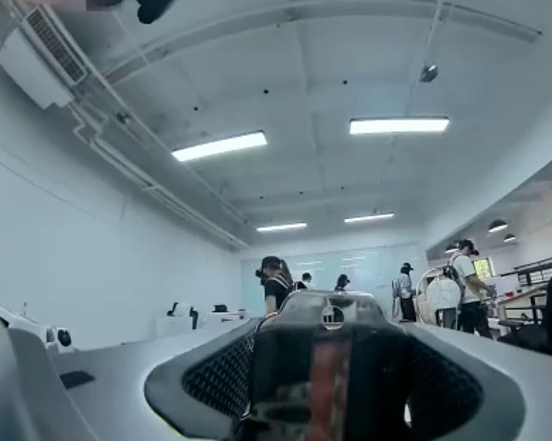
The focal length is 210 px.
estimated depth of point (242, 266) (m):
5.97
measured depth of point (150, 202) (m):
3.59
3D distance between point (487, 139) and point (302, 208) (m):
4.60
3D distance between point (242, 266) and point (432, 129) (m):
5.43
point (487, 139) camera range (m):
2.08
